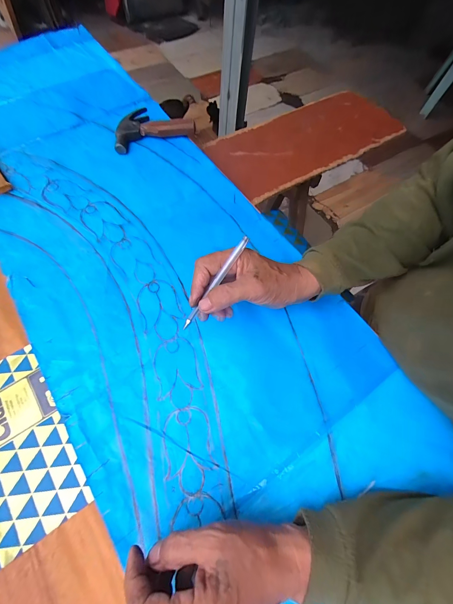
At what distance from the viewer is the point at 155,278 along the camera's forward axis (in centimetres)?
41.9

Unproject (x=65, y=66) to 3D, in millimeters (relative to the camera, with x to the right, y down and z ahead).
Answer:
(-385, -564, 646)

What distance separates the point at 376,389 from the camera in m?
0.363

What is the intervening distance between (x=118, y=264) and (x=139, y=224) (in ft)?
0.269

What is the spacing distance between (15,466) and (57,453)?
45 mm

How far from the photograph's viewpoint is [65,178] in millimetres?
494

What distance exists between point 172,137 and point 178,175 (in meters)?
0.102

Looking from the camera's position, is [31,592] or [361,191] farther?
[361,191]

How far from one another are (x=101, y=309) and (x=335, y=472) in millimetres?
371

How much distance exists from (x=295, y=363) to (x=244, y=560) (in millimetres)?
212

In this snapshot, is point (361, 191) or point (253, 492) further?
point (361, 191)

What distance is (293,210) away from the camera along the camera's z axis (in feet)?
2.380

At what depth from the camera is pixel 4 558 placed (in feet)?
0.926

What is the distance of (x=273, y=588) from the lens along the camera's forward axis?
0.229 metres

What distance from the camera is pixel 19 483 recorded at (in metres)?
0.309

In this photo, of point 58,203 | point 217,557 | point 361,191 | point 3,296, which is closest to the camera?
point 217,557

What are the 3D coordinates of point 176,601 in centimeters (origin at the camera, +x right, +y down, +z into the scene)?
(-3.8, 22.7, 20.9)

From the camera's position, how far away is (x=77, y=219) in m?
0.460

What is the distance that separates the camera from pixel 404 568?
0.783 ft

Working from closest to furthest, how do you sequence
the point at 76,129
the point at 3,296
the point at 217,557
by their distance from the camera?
the point at 217,557 → the point at 3,296 → the point at 76,129

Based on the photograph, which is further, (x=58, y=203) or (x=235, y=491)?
(x=58, y=203)

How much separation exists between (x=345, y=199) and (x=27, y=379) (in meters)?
1.889

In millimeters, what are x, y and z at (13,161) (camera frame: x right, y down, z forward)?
(-396, -261, 504)
